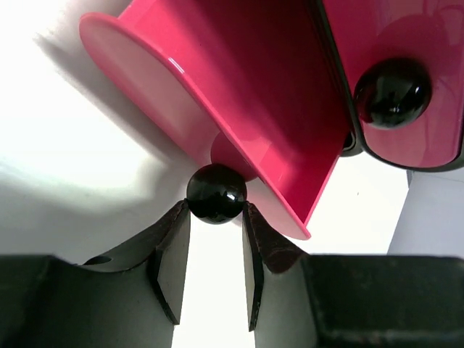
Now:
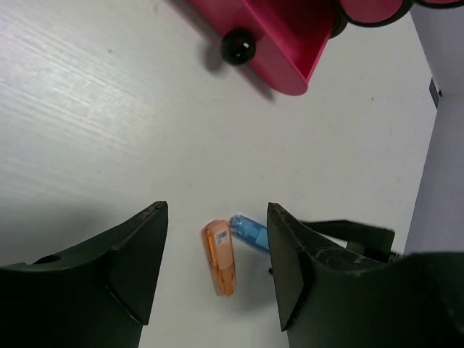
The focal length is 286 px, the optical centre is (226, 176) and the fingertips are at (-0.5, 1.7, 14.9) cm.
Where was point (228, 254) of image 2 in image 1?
out of view
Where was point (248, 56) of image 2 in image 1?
[236, 210]
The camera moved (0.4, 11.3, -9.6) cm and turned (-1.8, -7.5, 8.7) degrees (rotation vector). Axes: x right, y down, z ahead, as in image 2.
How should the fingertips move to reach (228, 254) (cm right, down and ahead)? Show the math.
Match in image 1: out of view, so can't triangulate
Depth by eye ≈ 28.8 cm
Right of the camera = (x - centre x) · depth / focal length = (228 - 226) · 28.8 / 286 = 0.2 cm
Down from the camera = (y - centre y) · depth / focal length = (254 - 176) · 28.8 / 286 = 7.9 cm
Offset = (right, down, depth) - fingertips = (0.2, 7.9, 28.8) - (-0.5, 1.7, 14.9) = (0.7, 6.2, 13.9) cm
Would the fingertips close on that exact spot? no
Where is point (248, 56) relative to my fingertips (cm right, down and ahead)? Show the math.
Match in image 1: (236, 210)
Lens distortion: small
Corrected for the turn = (236, 210) rotated by (1.8, 7.5, -8.7) degrees = (278, 197)
Shift in y = 197 - 56 = 141 px
Pixels from centre = 197 - 176 = 21 px
Depth = (focal length · move down - pixels from centre · move ahead) / shift = (286 · 11.3 - 21 · (-9.6)) / 141 = (3231.8 - (-201.6)) / 141 = 3433.4 / 141 = 24.4 cm
Right of the camera = (x - centre x) · depth / focal length = (248 - 226) · 24.4 / 286 = 1.9 cm
Down from the camera = (y - centre y) · depth / focal length = (56 - 176) · 24.4 / 286 = -10.2 cm
Offset = (right, down, depth) - fingertips = (1.9, -10.2, 24.4) - (-0.5, 1.7, 14.9) = (2.4, -11.9, 9.5) cm
Would the fingertips close on that exact spot? no
